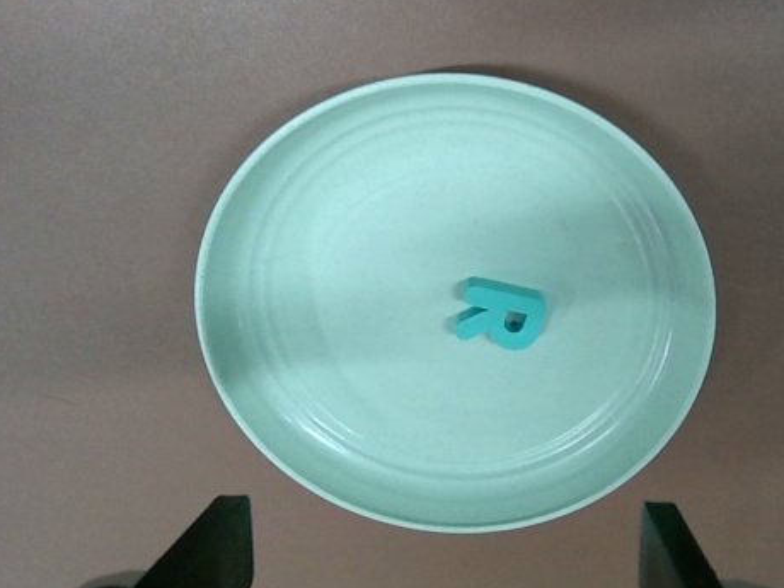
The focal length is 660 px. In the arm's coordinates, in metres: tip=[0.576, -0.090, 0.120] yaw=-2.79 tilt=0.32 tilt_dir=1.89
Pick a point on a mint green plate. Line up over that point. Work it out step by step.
Mint green plate: pixel (331, 312)
Going straight down, the gripper lands at: (466, 326)
Error right in the picture ≈ -0.057 m
Error up in the picture ≈ 0.003 m
Picture right, in the arm's axes = (cos(yaw), sin(yaw)) = (cos(-2.79), sin(-2.79)) = (-0.939, -0.344)
Picture up, in the arm's axes = (-sin(yaw), cos(yaw)) = (0.344, -0.939)
Move = error right × picture right + error up × picture up = -0.057 × (-0.939, -0.344) + 0.003 × (0.344, -0.939) = (0.055, 0.017) m
New position = tip + move = (0.576, -0.090) + (0.055, 0.017) = (0.631, -0.073) m
Distance to move = √(0.055² + 0.017²) = 0.058 m
Already lined up (within 0.02 m)? 0.058 ≥ 0.02, so no
